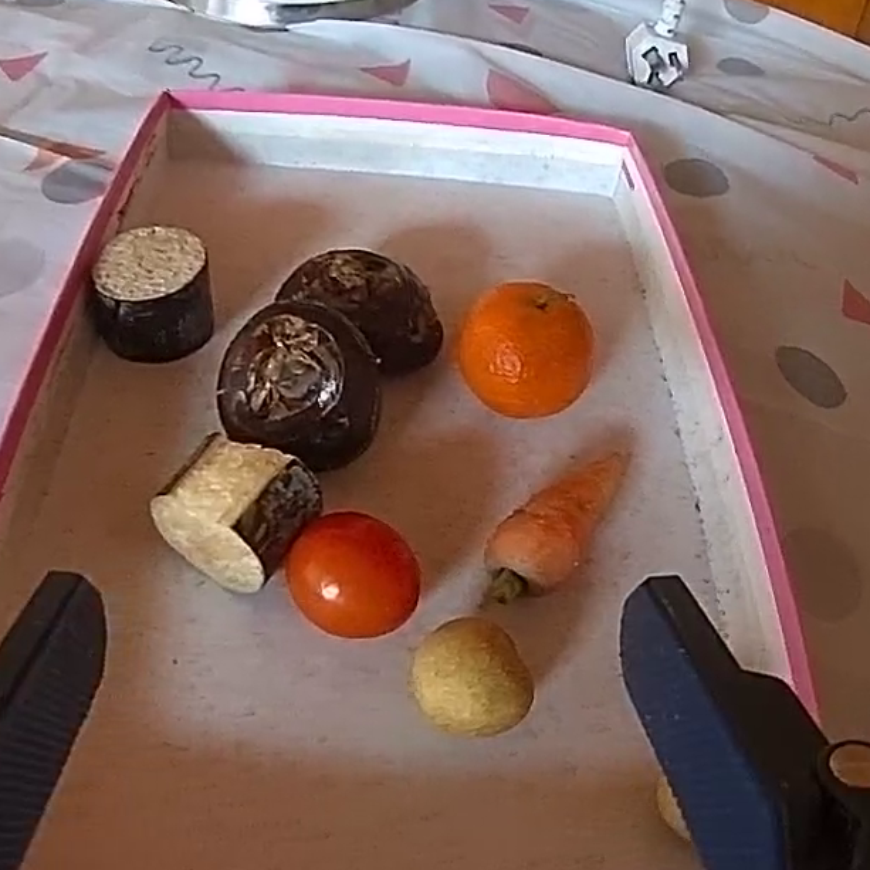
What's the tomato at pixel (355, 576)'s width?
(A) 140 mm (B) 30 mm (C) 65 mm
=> (B) 30 mm
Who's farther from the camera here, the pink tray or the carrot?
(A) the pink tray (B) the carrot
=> (B) the carrot
